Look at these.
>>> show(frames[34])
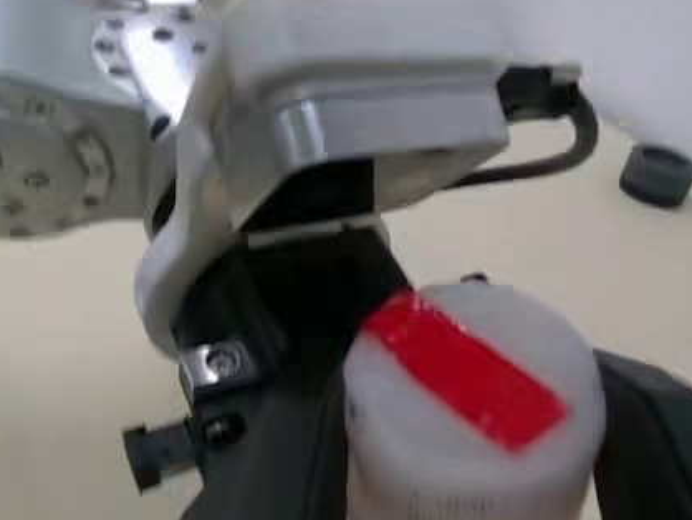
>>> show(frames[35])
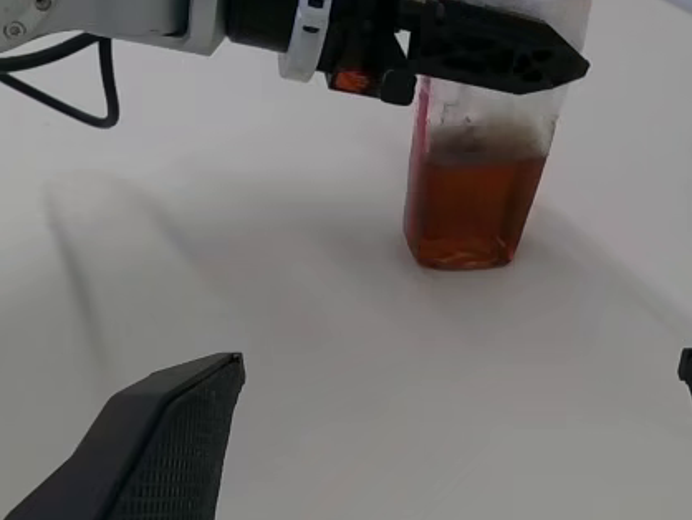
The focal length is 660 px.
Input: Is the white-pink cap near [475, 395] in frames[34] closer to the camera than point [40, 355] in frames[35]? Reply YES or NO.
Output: YES
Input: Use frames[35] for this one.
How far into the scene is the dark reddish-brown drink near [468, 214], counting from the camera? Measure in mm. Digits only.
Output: 294
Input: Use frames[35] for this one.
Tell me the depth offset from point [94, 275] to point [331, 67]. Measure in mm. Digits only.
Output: -62
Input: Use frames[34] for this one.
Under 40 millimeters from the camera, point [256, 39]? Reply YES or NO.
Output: NO
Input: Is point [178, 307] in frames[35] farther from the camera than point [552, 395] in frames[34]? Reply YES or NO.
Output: YES
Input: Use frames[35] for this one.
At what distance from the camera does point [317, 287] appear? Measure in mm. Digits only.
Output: 302
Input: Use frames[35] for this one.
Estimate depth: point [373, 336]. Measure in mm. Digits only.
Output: 278
